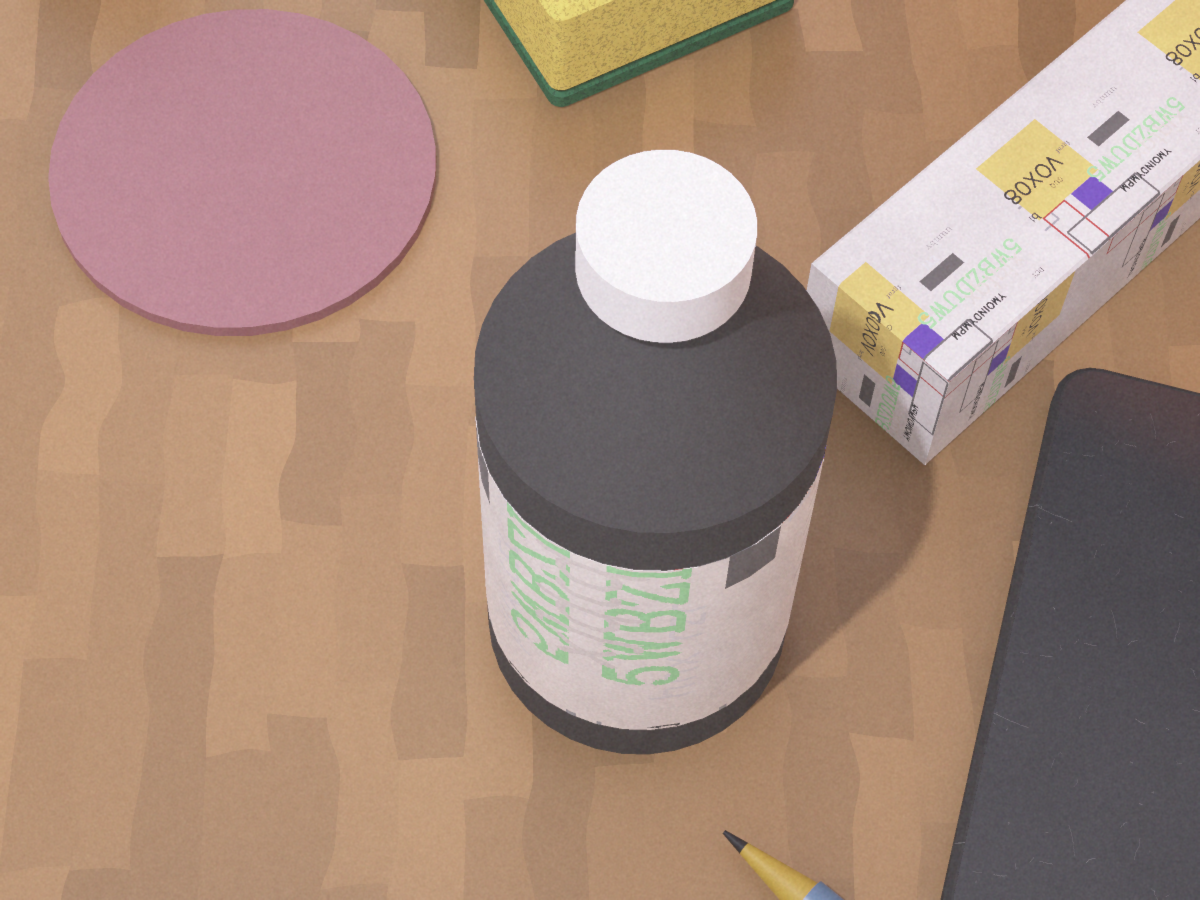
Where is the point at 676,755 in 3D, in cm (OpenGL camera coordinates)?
(1.7, -6.6, -51.6)

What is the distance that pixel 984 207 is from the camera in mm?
536

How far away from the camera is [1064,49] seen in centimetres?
60.8

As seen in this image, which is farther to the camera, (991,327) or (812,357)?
(991,327)

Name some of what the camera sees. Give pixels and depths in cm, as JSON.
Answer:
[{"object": "bottle", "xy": [649, 459], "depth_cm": 41.2}]

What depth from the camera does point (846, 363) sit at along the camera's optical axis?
0.547 meters

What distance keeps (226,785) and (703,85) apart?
8.49 inches

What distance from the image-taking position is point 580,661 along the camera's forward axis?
1.564 ft

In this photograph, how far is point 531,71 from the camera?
1.964 feet

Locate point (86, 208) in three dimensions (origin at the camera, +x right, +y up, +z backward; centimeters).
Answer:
(-12.4, 5.9, -57.5)

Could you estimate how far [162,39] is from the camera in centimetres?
59.9

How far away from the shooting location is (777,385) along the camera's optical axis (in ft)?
1.366

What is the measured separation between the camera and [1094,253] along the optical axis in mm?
531

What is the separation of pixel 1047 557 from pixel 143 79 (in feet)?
0.827

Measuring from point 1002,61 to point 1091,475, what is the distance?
12.4cm

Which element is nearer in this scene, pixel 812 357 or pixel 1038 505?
pixel 812 357

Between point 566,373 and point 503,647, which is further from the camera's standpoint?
point 503,647

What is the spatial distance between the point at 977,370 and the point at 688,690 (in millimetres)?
102
